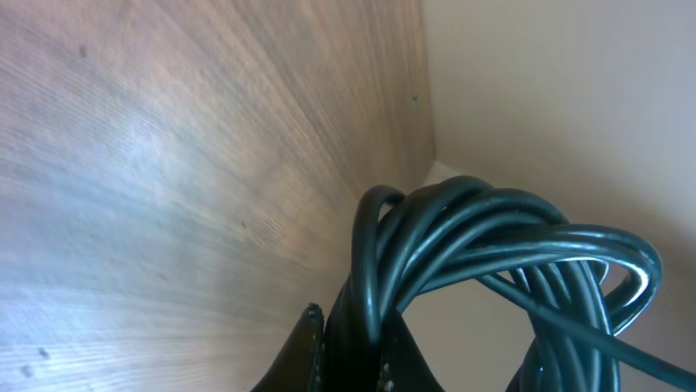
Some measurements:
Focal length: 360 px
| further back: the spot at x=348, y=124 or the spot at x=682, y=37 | spot at x=348, y=124 |
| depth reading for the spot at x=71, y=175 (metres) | 0.22 |
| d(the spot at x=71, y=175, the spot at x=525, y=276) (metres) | 0.26 |
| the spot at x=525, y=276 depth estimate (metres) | 0.12 |
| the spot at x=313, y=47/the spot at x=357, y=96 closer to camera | spot at x=313, y=47 |
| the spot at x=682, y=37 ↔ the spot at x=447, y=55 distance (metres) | 0.28 |
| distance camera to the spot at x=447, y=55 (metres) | 0.56 |
